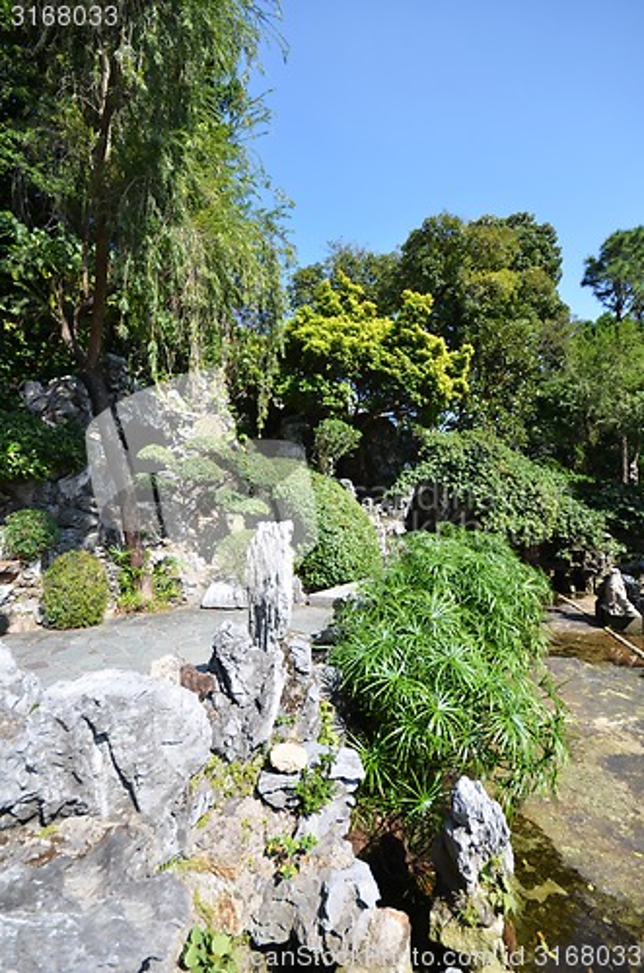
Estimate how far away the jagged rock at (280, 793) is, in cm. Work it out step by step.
Edge pixels: (256, 790), (296, 790)
Real span: about 26.6 cm
Span in pixels = 296 - 256 = 40 px
Focal length: about 510 px
Depth = focal length * real span / span in pixels = 510 * 26.6 / 40 = 339.1 cm
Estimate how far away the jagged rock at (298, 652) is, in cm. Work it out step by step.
Edge pixels: (297, 634), (300, 674)
Real span: about 32.1 cm
Span in pixels = sqrt((300 - 297)^2 + (674 - 634)^2) = 40 px
Depth = focal length * real span / span in pixels = 510 * 32.1 / 40 = 409.3 cm
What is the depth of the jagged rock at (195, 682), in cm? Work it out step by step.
Edge pixels: (180, 666), (214, 692)
Real span: about 30.4 cm
Span in pixels = sqrt((214 - 180)^2 + (692 - 666)^2) = 43 px
Depth = focal length * real span / span in pixels = 510 * 30.4 / 43 = 360.6 cm
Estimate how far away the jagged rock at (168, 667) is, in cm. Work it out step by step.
Edge pixels: (149, 670), (181, 669)
Real span: about 25.8 cm
Span in pixels = sqrt((181 - 149)^2 + (670 - 669)^2) = 32 px
Depth = focal length * real span / span in pixels = 510 * 25.8 / 32 = 411.2 cm
